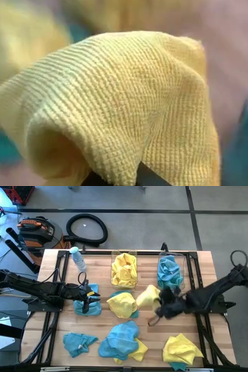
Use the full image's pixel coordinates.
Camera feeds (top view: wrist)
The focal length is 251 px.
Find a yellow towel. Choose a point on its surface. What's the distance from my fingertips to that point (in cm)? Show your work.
Where the fingertips would meet: pixel (122, 170), depth ≈ 10.9 cm
Yellow towel: pixel (114, 111), depth ≈ 8.8 cm
Forward = object depth − fingertip depth = 8.8 − 10.9 = -2.1 cm
Right of the fingertips ≈ -0.5 cm
Down from the fingertips ≈ -2.4 cm
Total distance = √(forward² + right² + down²) = √((-2.1)² + (-0.5)² + (-2.4)²) = 3.2 cm
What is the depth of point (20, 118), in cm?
10.6
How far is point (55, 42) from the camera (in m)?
0.268
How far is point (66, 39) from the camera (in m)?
0.282
